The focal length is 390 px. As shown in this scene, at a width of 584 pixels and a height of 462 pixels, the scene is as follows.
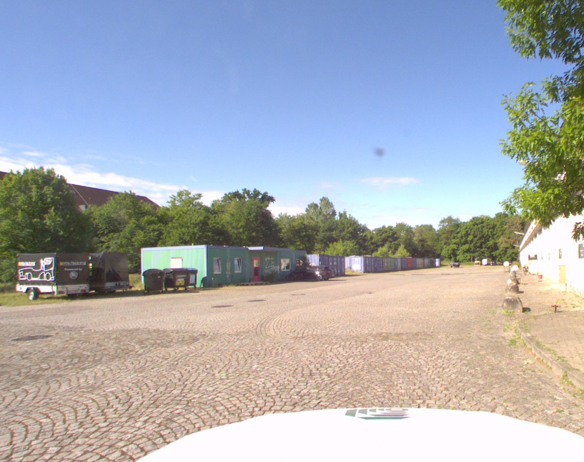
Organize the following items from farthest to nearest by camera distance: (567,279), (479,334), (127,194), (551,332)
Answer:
1. (127,194)
2. (567,279)
3. (479,334)
4. (551,332)

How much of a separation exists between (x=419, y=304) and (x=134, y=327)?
846 centimetres

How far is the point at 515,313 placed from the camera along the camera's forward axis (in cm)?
915

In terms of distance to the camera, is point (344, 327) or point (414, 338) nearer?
point (414, 338)

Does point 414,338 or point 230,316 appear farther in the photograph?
point 230,316

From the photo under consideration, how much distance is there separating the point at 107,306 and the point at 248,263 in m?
16.0

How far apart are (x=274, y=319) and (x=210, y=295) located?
12077mm

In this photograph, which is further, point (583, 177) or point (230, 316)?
point (230, 316)

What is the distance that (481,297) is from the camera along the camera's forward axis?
44.1 feet

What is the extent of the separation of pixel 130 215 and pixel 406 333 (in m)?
70.5

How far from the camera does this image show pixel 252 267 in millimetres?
34016

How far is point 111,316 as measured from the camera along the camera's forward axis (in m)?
14.2

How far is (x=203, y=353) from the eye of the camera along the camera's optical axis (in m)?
7.10

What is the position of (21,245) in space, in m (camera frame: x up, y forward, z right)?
(-1.74, 46.26, -26.74)

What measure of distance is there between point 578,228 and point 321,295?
13.8 m

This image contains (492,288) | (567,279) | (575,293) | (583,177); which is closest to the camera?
(583,177)

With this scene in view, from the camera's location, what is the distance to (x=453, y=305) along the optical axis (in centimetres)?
1165

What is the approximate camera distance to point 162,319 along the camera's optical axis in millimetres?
12845

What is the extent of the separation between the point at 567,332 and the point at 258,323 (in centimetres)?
747

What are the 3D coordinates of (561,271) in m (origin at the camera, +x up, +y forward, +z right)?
(-1.52, 13.41, 10.61)

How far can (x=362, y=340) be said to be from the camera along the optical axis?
24.2ft

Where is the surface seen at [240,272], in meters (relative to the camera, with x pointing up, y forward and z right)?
(-3.37, 32.69, -3.86)

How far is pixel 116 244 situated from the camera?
2745 inches
